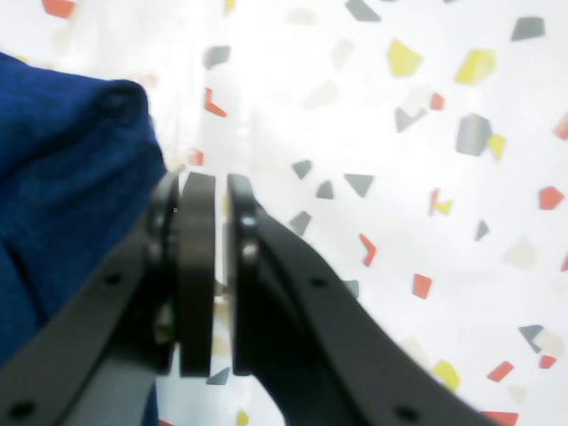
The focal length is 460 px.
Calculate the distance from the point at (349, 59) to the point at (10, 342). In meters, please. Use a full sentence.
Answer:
In the real scene, the point at (349, 59) and the point at (10, 342) are separated by 0.144 m, point to point.
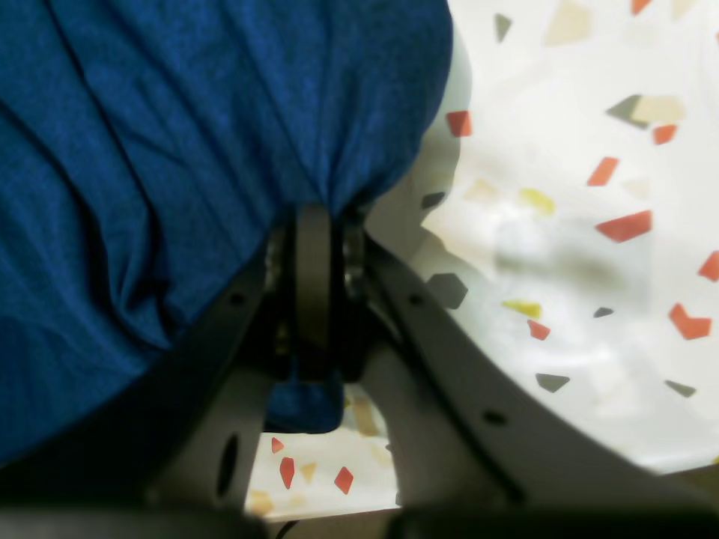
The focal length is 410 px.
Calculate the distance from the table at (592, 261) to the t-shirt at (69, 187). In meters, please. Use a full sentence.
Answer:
In the real scene, the table at (592, 261) and the t-shirt at (69, 187) are separated by 0.188 m, point to point.
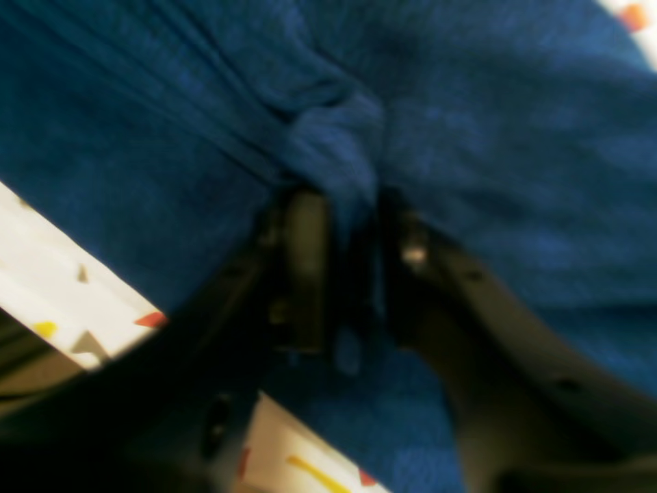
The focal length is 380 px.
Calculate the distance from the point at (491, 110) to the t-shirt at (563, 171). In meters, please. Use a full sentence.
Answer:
In the real scene, the point at (491, 110) and the t-shirt at (563, 171) are separated by 0.029 m, point to point.
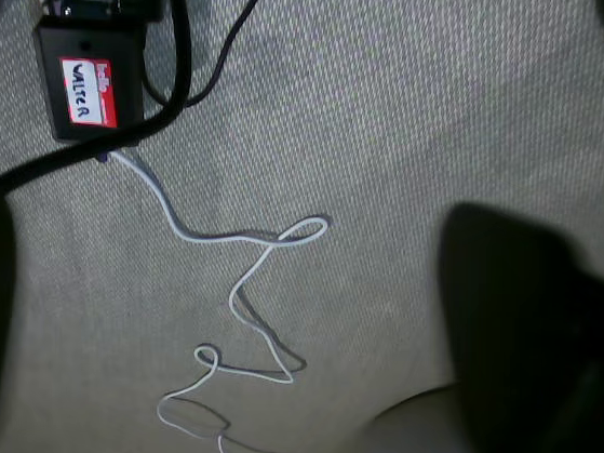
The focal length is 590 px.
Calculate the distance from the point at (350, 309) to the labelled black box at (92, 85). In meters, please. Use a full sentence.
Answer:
In the real scene, the point at (350, 309) and the labelled black box at (92, 85) are separated by 0.572 m, point to point.
